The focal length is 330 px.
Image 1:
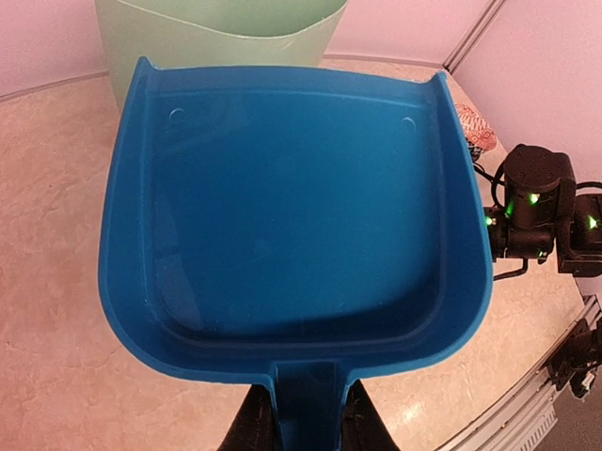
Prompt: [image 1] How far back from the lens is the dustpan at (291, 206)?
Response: 10.8 cm

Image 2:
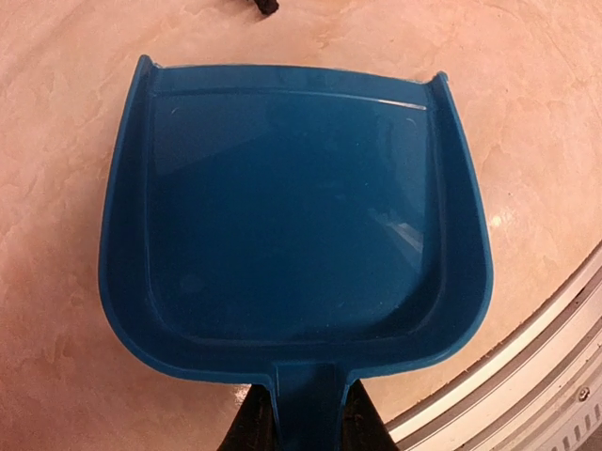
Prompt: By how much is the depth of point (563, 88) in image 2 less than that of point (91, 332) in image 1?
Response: 15.6 cm

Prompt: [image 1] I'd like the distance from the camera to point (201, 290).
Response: 9.9 cm

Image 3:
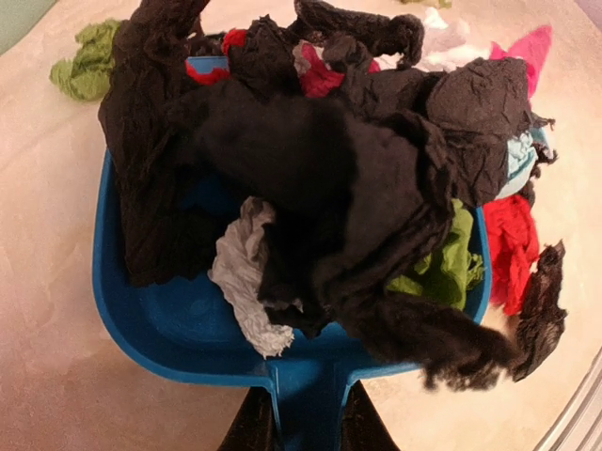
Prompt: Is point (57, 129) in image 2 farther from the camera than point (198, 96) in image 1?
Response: Yes

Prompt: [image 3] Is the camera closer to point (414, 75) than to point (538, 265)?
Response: Yes

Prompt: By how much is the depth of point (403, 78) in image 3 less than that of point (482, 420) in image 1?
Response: 30.4 cm

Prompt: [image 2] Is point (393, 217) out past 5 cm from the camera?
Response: Yes

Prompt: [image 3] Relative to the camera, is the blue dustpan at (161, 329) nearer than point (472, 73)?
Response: No

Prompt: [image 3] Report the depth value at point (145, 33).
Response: 7.7 cm

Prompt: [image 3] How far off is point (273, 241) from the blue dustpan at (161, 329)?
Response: 5.3 cm

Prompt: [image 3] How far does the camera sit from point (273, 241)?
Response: 7.5 cm

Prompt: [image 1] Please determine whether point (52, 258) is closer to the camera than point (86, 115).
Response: Yes

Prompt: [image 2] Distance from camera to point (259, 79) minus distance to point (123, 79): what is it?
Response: -3.3 cm

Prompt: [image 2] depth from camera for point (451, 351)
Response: 8.2 cm

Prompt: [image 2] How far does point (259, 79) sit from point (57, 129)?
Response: 12.4 cm

